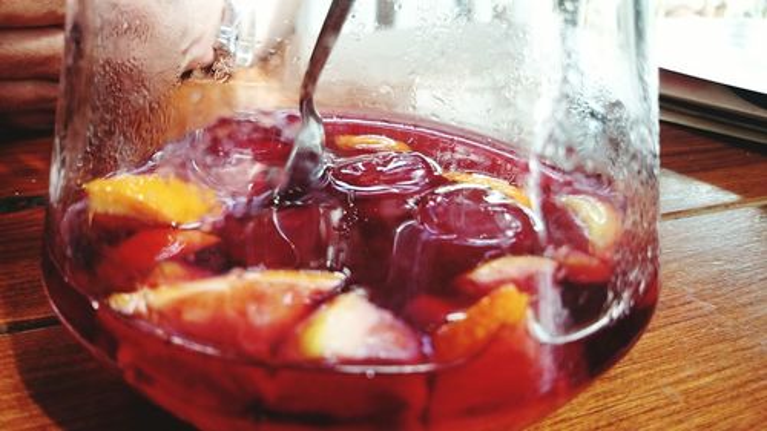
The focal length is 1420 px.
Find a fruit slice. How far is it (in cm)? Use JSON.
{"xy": [230, 307], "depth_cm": 36.5}
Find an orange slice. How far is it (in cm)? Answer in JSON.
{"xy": [151, 198], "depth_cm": 41.6}
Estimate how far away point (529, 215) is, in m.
0.42
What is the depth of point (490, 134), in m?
0.51
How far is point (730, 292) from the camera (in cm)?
54.0
